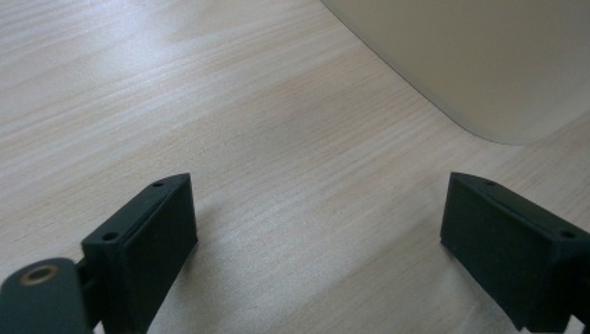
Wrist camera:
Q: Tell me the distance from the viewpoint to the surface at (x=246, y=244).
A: 0.100 meters, roughly.
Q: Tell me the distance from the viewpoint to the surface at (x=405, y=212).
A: 0.105 meters, roughly.
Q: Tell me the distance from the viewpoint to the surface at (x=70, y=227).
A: 0.101 meters, roughly.
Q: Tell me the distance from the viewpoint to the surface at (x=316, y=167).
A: 0.113 meters, roughly.
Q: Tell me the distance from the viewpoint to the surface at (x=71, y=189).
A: 0.108 meters, roughly.
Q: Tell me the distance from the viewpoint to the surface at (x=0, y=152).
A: 0.115 meters, roughly.
